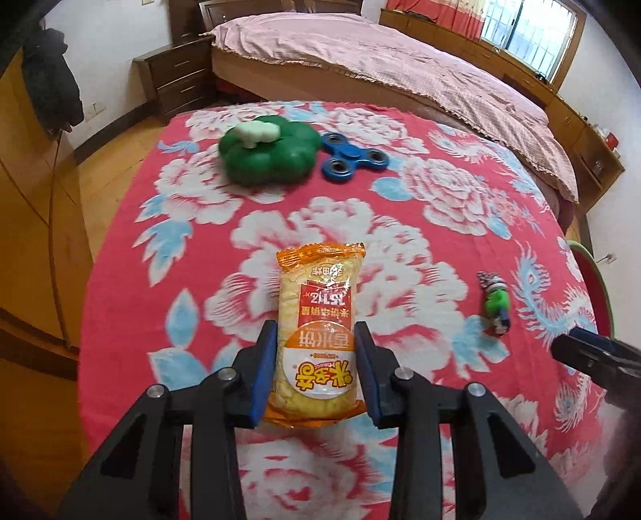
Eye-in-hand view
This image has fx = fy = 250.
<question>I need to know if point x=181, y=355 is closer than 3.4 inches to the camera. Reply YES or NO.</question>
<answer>NO</answer>
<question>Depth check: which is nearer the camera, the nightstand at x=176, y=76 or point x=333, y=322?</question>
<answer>point x=333, y=322</answer>
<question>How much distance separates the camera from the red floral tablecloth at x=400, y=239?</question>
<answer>approx. 7.2 inches</answer>
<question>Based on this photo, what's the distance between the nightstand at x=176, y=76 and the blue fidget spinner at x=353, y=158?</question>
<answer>approx. 59.3 inches</answer>
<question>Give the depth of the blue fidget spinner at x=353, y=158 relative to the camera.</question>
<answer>approx. 8.4 inches</answer>
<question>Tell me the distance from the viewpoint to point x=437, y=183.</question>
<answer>approx. 8.8 inches</answer>
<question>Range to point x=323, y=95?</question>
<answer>approx. 31.8 inches</answer>
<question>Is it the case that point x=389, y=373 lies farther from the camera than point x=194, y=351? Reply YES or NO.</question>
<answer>NO</answer>
